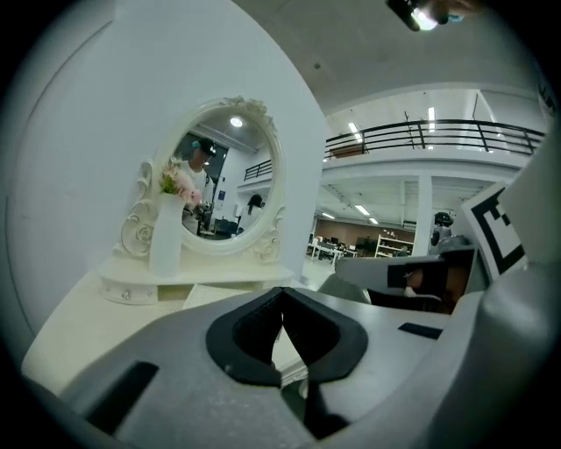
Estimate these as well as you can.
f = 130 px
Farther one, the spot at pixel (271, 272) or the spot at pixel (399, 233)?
The spot at pixel (399, 233) is further.
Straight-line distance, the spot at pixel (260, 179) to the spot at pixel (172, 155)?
Looks like 385 millimeters.
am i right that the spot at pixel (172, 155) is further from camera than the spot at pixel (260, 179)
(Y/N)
N
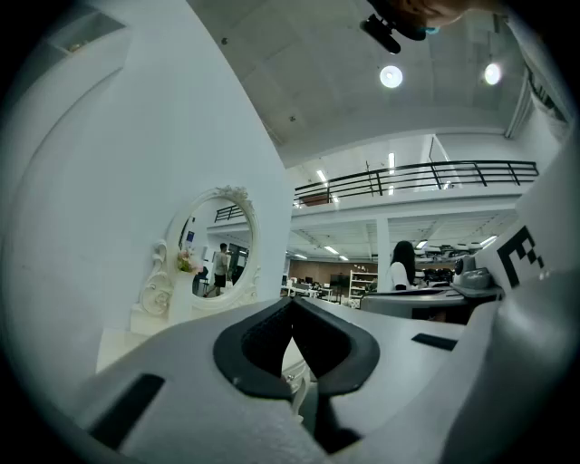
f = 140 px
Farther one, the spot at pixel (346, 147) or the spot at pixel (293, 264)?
The spot at pixel (293, 264) is further.
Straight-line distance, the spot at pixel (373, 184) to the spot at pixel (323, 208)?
Looks like 1420 millimeters.
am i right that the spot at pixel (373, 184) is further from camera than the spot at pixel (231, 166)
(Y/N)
Y
